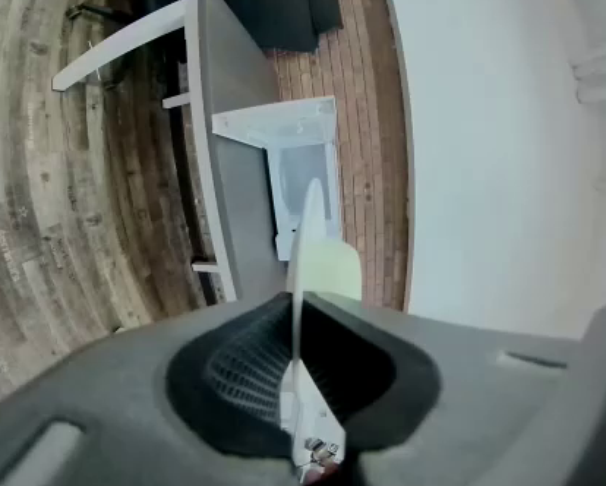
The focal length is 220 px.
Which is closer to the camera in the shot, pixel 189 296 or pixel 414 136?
pixel 414 136

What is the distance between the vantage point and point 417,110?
2.943ft

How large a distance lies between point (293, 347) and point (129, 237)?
1.20 metres

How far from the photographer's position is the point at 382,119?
1.04 m

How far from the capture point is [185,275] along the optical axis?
1407mm

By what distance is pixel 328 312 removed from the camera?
95 mm

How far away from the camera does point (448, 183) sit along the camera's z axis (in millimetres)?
1030

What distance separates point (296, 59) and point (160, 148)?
965 mm

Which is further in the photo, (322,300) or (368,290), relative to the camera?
(368,290)

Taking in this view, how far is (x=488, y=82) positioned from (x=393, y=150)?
674 mm

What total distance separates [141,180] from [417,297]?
1747mm

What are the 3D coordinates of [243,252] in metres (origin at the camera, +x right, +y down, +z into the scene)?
(-0.154, 0.028, 0.574)

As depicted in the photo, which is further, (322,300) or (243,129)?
(243,129)

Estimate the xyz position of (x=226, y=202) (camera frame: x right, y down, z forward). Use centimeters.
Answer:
(-17.5, -8.7, 47.8)

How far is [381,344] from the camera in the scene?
7.1 cm

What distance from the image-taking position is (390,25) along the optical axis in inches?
31.71

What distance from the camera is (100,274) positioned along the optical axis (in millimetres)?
795
